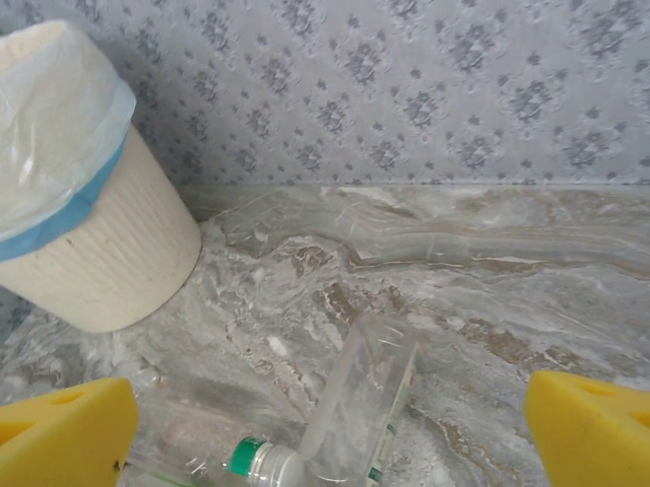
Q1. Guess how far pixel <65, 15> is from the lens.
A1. 21 in, roughly.

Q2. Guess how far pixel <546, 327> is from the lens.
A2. 14 in, roughly.

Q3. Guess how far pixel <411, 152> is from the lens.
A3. 20 in, roughly.

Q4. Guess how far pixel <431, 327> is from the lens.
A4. 15 in, roughly.

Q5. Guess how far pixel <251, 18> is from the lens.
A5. 18 in, roughly.

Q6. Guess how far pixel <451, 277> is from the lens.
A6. 17 in, roughly.

